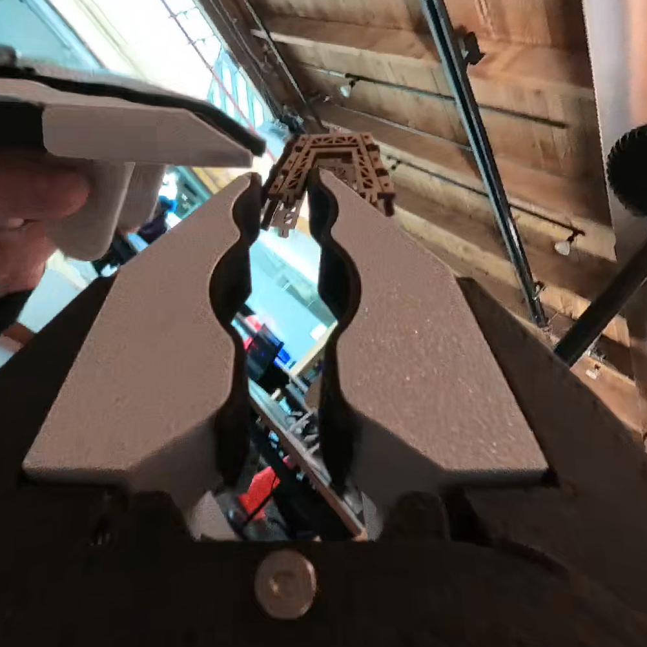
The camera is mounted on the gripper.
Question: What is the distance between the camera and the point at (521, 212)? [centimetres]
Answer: 497.0 centimetres

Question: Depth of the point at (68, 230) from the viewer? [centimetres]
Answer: 17.3 centimetres

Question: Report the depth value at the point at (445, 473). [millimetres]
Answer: 69 millimetres

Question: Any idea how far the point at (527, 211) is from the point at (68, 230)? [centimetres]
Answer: 519.2 centimetres

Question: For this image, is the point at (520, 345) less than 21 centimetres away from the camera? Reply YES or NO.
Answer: YES

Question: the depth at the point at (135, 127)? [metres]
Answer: 0.147 metres

